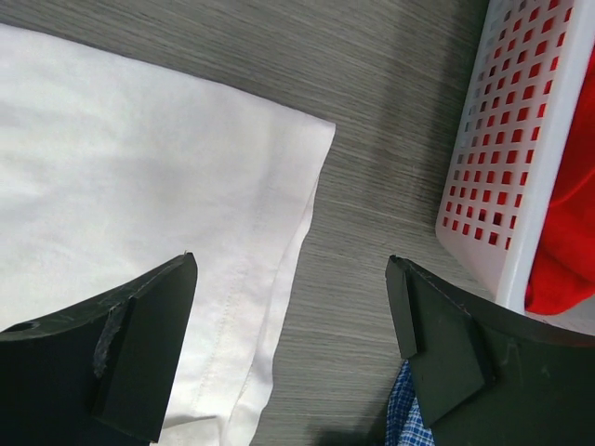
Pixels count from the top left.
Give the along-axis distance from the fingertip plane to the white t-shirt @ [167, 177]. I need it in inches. About 2.7 in.
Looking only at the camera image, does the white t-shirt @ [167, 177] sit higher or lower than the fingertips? Higher.
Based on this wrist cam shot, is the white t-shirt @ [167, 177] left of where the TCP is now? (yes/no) Yes.
